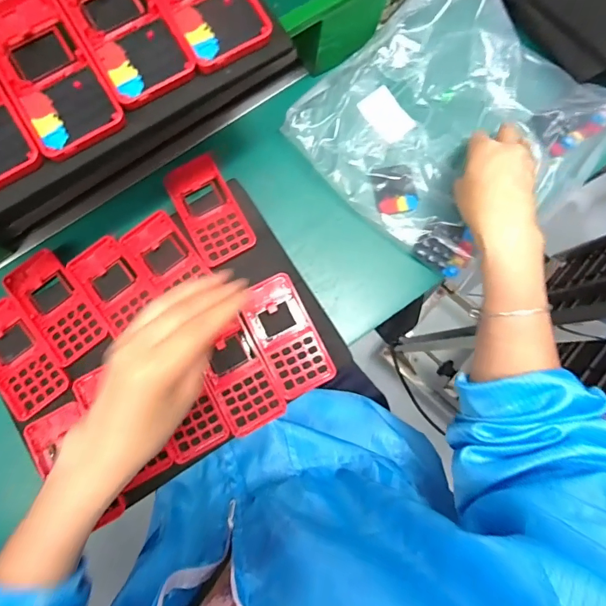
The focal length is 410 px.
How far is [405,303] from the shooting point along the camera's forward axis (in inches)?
18.67

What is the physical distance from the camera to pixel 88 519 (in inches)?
10.66

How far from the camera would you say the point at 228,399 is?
43.0cm

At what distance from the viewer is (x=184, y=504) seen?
0.464 metres

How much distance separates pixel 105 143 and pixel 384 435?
450 millimetres

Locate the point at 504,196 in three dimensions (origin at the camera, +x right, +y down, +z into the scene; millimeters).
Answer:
(183, -100, 390)

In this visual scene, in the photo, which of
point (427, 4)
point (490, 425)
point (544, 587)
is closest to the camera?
point (544, 587)

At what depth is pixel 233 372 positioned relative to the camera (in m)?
0.434

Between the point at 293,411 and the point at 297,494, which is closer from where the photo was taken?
the point at 297,494

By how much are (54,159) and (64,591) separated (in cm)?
30.8

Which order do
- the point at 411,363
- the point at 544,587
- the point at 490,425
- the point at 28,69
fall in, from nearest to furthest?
the point at 544,587 < the point at 28,69 < the point at 490,425 < the point at 411,363

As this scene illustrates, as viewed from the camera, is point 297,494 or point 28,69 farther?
point 297,494

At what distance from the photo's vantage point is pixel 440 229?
46.6 centimetres

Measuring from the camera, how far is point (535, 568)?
24.3 centimetres

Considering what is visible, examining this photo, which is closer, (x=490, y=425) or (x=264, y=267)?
(x=490, y=425)

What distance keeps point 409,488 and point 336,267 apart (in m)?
0.249

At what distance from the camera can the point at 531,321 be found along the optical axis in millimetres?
393

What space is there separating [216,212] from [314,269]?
0.131m

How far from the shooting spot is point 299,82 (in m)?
0.490

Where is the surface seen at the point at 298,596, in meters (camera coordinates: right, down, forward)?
(-0.005, 0.189, 0.281)

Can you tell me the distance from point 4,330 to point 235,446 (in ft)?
0.972

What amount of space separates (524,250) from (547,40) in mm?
309

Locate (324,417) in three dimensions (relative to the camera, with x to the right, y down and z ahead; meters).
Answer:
(0.023, 0.142, 0.531)
